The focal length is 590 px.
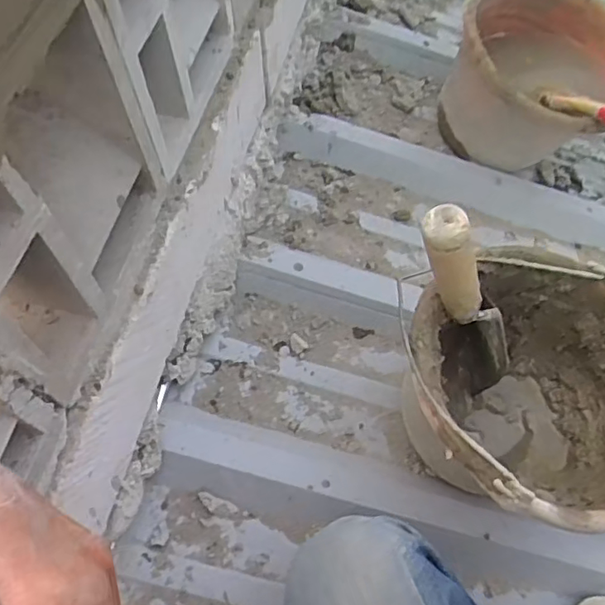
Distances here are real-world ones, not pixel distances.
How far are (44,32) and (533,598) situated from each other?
617 mm

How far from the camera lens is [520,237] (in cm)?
76.9

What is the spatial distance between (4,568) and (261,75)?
1.931 feet

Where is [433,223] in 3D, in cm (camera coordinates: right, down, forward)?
(9.0, -5.4, 40.3)

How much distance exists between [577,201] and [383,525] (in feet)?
1.866

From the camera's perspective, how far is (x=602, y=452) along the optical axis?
0.540 metres

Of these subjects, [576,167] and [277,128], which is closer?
[277,128]

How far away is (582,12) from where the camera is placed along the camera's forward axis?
2.464 ft

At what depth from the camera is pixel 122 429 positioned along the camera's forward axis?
1.564ft

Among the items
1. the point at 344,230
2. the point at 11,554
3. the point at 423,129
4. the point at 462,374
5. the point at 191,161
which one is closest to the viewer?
the point at 11,554

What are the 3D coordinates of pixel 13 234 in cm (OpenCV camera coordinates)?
(-15.5, -3.6, 31.8)

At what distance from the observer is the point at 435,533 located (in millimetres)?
559

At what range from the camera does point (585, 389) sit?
0.578 m

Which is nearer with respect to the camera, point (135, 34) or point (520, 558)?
point (135, 34)

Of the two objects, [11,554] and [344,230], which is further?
[344,230]

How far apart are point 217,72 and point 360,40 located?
37.7cm

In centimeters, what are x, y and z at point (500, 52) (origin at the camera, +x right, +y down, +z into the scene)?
(27.5, -34.7, 81.8)

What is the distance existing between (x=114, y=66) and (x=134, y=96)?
0.116 feet

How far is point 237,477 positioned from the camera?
55.0cm

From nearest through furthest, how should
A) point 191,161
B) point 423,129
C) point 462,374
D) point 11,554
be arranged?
point 11,554 < point 191,161 < point 462,374 < point 423,129

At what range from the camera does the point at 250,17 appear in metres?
0.620

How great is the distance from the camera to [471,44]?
0.653m

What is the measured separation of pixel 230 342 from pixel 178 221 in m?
0.168
